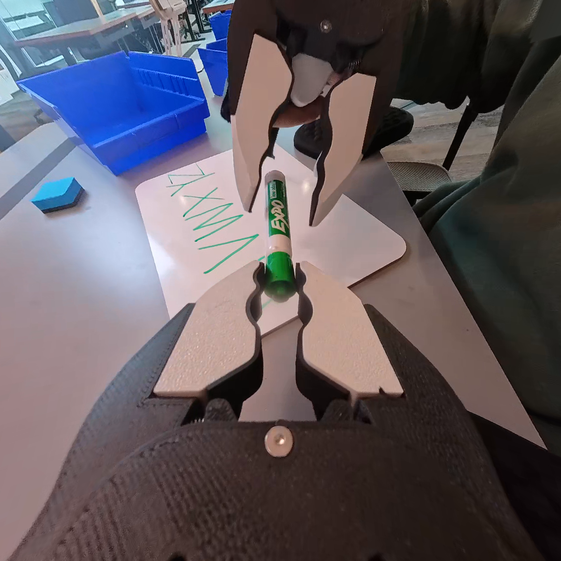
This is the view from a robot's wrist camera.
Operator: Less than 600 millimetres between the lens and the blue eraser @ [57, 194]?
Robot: Yes
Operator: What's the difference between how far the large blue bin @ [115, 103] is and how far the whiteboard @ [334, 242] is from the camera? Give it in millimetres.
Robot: Approx. 292 millimetres
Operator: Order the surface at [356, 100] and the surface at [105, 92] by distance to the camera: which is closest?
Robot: The surface at [356, 100]
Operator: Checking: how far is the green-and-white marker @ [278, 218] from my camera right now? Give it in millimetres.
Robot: Approx. 155 millimetres
